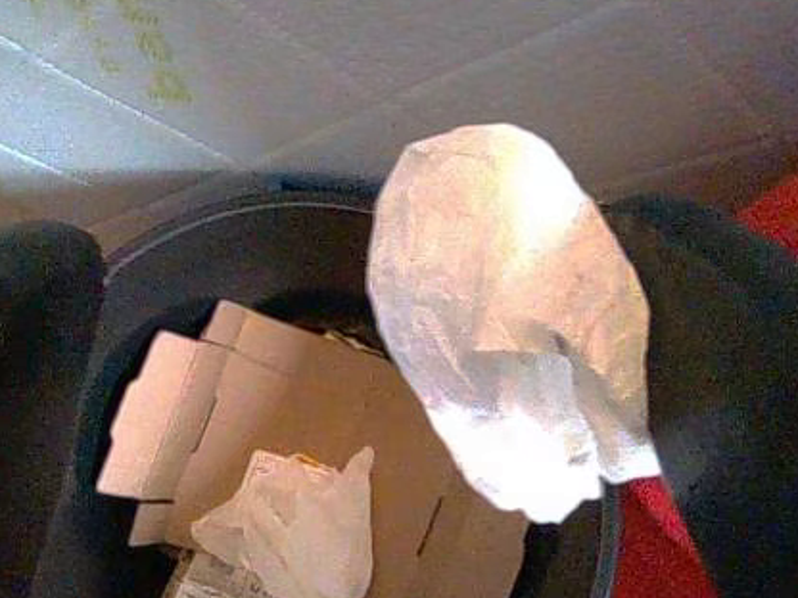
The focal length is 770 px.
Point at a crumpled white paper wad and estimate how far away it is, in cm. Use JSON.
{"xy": [505, 309], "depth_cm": 8.7}
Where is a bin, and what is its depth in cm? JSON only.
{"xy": [591, 595], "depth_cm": 34.1}
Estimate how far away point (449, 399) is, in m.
0.101
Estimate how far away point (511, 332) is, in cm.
8.7
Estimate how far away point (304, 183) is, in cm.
36.7
